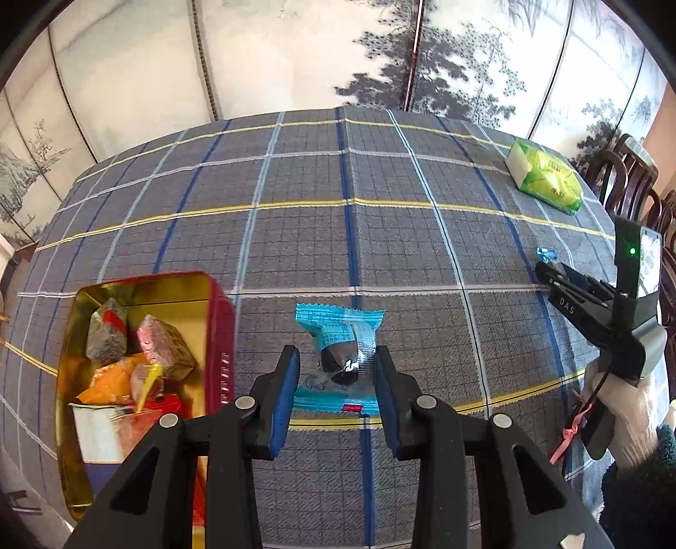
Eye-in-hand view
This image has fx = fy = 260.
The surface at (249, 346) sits 20 centimetres from the camera.
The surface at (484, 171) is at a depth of 33 centimetres.
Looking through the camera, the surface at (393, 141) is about 35 centimetres away.
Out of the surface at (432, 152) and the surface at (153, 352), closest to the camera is the surface at (153, 352).
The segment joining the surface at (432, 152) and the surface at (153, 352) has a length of 43 centimetres.
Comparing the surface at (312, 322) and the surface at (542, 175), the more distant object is the surface at (542, 175).
